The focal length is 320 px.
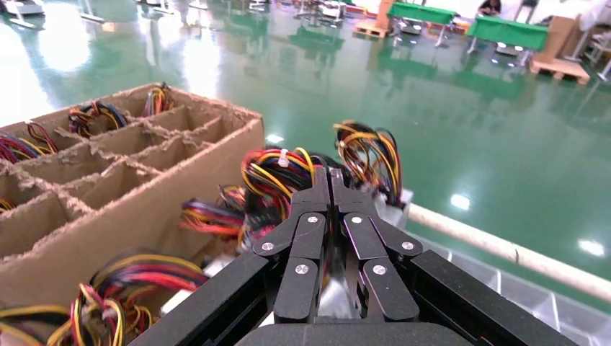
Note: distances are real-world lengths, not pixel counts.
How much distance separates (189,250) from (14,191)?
0.22 metres

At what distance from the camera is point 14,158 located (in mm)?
416

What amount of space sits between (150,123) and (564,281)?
2.330 ft

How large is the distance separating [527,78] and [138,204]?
623.1 centimetres

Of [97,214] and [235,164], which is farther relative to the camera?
[235,164]

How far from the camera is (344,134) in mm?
442

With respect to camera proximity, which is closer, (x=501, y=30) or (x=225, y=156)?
(x=225, y=156)

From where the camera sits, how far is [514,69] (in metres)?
5.46

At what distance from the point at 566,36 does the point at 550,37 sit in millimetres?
231

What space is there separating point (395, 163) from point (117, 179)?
1.241ft

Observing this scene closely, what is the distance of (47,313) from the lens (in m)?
0.24

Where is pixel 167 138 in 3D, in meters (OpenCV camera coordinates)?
(-0.229, -0.061, 0.510)

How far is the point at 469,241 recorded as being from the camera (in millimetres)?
512

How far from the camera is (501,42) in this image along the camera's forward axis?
5.61 metres

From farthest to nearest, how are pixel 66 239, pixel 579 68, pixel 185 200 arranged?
pixel 579 68
pixel 185 200
pixel 66 239

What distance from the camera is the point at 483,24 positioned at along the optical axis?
563.8 centimetres

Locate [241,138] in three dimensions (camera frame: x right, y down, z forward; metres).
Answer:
(-0.105, -0.059, 0.492)

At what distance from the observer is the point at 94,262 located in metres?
0.32

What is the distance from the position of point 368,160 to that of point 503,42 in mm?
6640

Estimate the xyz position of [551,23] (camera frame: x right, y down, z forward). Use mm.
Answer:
(4175, -2615, 5330)

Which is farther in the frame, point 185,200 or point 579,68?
point 579,68

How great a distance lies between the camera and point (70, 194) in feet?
1.23

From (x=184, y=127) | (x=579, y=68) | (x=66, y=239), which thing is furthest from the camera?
(x=579, y=68)
